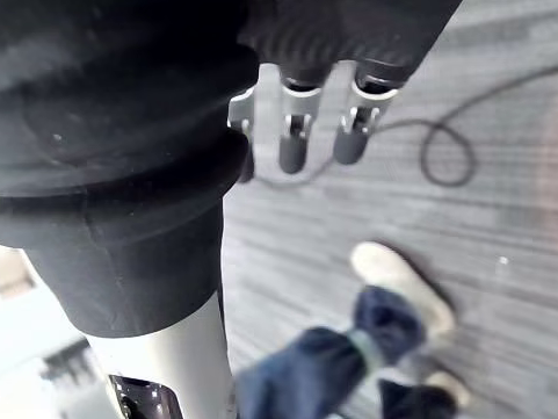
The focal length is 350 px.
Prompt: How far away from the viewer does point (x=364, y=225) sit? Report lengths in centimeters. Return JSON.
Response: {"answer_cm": 75.3}

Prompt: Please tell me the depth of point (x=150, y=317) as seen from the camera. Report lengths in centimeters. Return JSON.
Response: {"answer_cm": 6.5}

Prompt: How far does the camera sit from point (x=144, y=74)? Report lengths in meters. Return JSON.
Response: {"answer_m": 0.050}

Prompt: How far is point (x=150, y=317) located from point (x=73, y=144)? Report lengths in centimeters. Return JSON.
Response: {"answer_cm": 3.4}

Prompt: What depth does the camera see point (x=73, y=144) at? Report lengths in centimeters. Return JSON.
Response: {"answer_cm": 5.0}

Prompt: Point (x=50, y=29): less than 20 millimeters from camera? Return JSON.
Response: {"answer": false}

